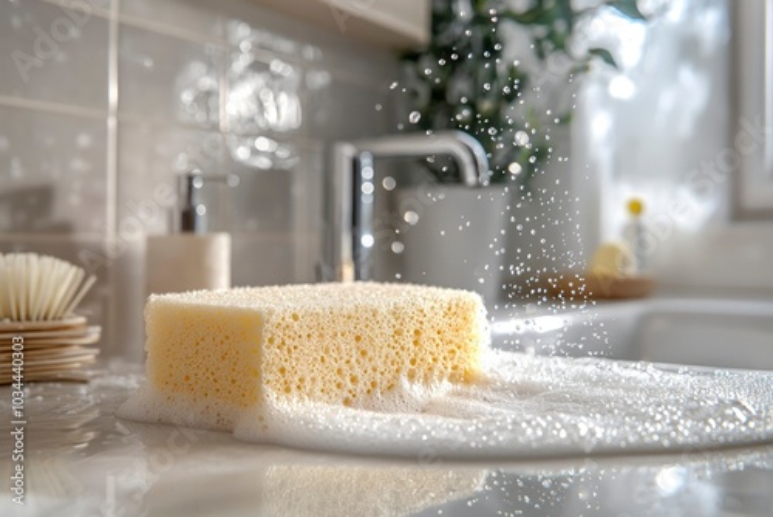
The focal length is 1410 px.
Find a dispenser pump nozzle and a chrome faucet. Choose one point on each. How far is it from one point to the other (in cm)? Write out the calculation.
Dispenser pump nozzle: at (195, 200), depth ≈ 113.3 cm
Chrome faucet: at (364, 191), depth ≈ 133.4 cm
Offset in the image plane ≈ 13.3 cm
Depth offset = 133.4 - 113.3 = 20.1 cm
Total distance = √(offset in the image plane² + depth offset²) = √(13.3² + 20.1²) = 24.1 cm
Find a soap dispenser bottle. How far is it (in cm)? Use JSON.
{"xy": [189, 245], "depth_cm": 111.9}
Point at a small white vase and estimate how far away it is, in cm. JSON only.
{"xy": [452, 237], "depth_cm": 137.4}
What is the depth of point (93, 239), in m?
1.143
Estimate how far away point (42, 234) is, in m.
1.104
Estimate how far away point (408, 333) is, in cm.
89.8
